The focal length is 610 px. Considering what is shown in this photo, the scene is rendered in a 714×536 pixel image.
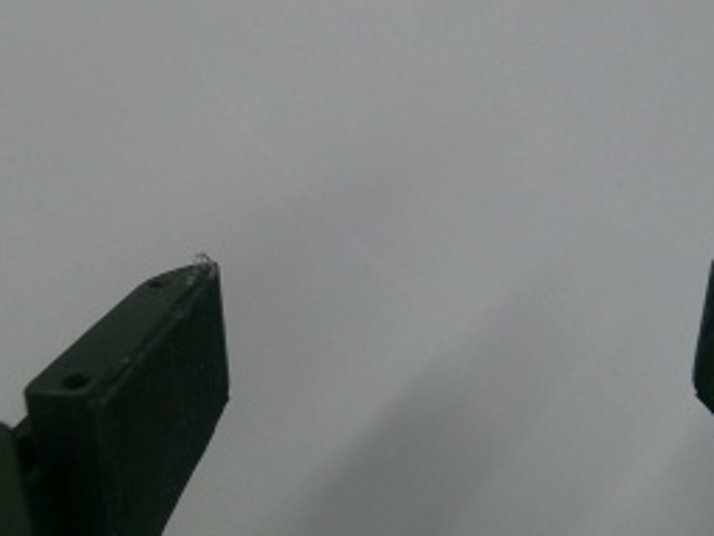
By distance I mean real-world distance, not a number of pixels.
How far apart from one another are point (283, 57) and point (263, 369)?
0.129 m

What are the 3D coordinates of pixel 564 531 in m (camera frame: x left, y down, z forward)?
(-0.045, 0.058, 0.130)

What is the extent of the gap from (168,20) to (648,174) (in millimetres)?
198

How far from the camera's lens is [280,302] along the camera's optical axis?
0.564ft

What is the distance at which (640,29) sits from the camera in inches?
8.56

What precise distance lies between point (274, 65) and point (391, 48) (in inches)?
1.76

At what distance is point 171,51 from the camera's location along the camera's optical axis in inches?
9.57

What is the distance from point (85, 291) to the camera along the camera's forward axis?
0.600ft

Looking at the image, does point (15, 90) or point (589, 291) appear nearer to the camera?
point (589, 291)

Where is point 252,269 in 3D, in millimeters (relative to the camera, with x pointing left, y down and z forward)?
(30, 0, 180)

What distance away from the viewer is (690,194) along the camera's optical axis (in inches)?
6.86

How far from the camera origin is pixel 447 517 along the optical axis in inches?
5.30

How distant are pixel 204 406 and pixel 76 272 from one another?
0.376 feet

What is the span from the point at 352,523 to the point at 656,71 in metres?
0.178

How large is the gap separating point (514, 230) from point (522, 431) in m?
0.060

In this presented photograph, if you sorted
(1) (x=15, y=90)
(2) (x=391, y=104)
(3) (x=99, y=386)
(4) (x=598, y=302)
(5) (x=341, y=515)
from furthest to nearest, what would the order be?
(1) (x=15, y=90)
(2) (x=391, y=104)
(4) (x=598, y=302)
(5) (x=341, y=515)
(3) (x=99, y=386)

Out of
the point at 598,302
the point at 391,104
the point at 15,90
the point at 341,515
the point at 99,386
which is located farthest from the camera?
the point at 15,90

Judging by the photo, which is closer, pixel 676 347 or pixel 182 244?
pixel 676 347

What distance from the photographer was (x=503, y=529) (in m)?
0.132

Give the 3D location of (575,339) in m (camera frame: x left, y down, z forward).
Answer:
(-0.057, 0.018, 0.154)

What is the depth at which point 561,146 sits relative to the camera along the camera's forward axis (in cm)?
19.1

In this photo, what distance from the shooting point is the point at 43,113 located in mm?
231

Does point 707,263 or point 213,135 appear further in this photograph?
point 213,135
